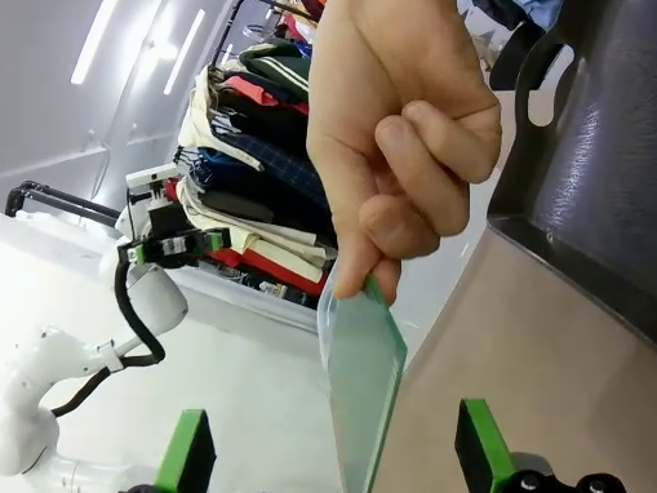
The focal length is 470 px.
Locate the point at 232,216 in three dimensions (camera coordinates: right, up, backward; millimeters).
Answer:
(-371, 120, -1788)

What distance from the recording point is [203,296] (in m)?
1.96

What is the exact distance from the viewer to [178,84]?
17.386 feet

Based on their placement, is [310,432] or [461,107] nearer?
[461,107]

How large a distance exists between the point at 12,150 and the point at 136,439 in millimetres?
1795

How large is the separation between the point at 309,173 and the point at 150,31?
298.5cm

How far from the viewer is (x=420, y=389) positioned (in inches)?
20.89

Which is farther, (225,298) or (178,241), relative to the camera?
(225,298)

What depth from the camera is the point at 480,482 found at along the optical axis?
0.342ft

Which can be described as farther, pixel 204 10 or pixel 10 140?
pixel 204 10

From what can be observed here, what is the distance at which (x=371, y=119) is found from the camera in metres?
0.21

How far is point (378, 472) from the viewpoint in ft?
1.74

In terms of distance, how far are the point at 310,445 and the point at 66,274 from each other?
4.081 ft

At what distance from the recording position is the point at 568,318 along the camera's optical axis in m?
0.34

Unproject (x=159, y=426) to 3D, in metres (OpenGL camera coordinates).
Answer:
(-0.731, -0.765, -1.811)

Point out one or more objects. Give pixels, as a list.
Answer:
- PCB (364,382)

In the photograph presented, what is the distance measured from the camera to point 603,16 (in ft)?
1.08

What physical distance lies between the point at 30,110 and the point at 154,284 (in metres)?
2.31
